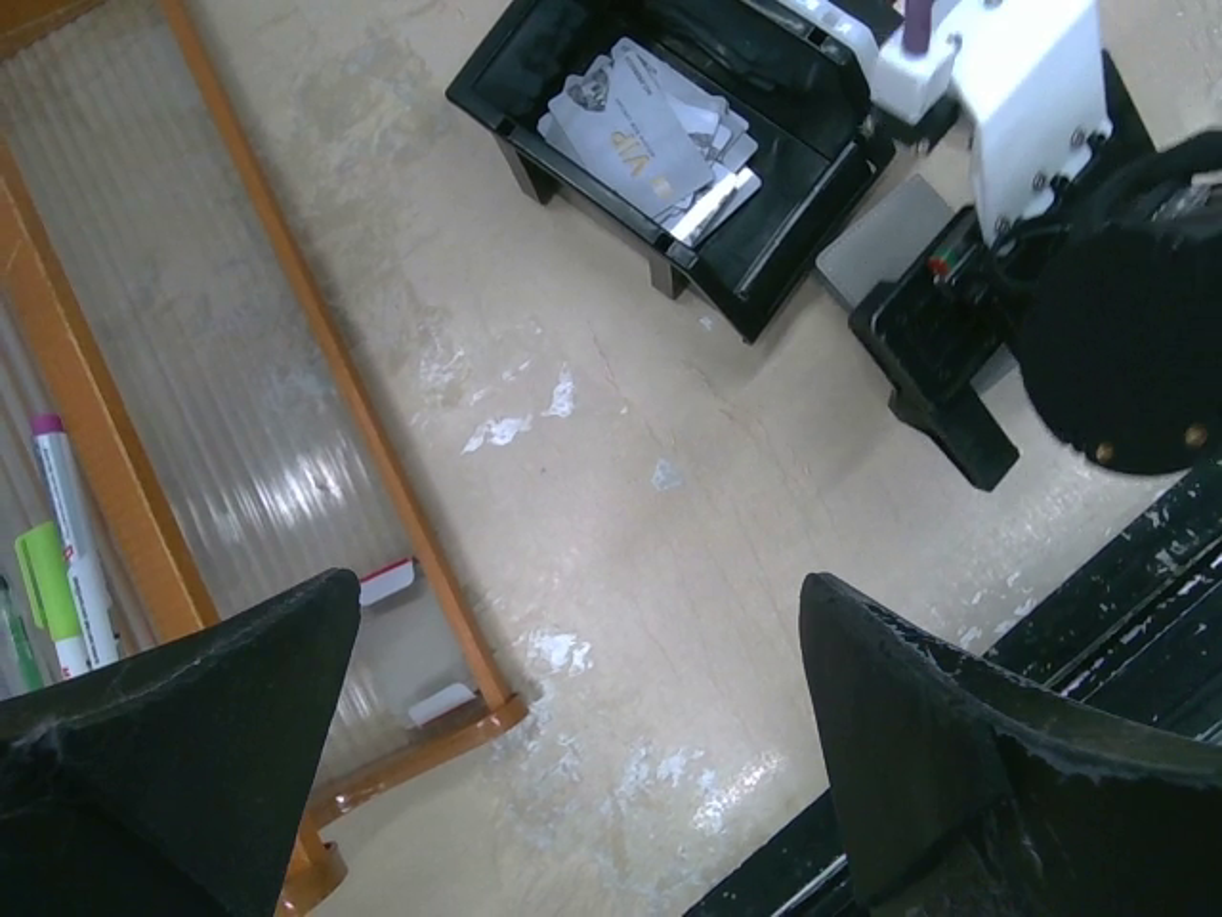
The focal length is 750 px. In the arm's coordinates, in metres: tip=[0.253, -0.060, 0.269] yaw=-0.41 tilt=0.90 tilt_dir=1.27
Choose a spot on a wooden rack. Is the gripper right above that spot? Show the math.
Wooden rack: pixel (134, 505)
Going straight down, the gripper lands at: (659, 543)
Error right in the picture ≈ -0.173 m
Error up in the picture ≈ 0.016 m
Picture right, in the arm's axes = (cos(yaw), sin(yaw)) = (cos(-0.41), sin(-0.41)) = (0.917, -0.399)
Picture up, in the arm's axes = (-sin(yaw), cos(yaw)) = (0.399, 0.917)
Move = error right · picture right + error up · picture up = -0.173 · (0.917, -0.399) + 0.016 · (0.399, 0.917) = (-0.152, 0.084) m
Target = tip + move = (0.253, -0.060) + (-0.152, 0.084) = (0.101, 0.024) m
Distance to move = √((-0.152)² + 0.084²) = 0.174 m
Lined up (within 0.02 m)? 0.174 ≥ 0.02, so no
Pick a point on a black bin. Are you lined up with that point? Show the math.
Black bin: pixel (787, 77)
Going straight down, the gripper lands at: (659, 543)
Error right in the picture ≈ 0.065 m
Error up in the picture ≈ 0.227 m
Picture right, in the arm's axes = (cos(yaw), sin(yaw)) = (cos(-0.41), sin(-0.41)) = (0.917, -0.399)
Picture up, in the arm's axes = (-sin(yaw), cos(yaw)) = (0.399, 0.917)
Move = error right · picture right + error up · picture up = 0.065 · (0.917, -0.399) + 0.227 · (0.399, 0.917) = (0.150, 0.182) m
Target = tip + move = (0.253, -0.060) + (0.150, 0.182) = (0.403, 0.122) m
Distance to move = √(0.150² + 0.182²) = 0.236 m
Lined up (within 0.02 m)? 0.236 ≥ 0.02, so no
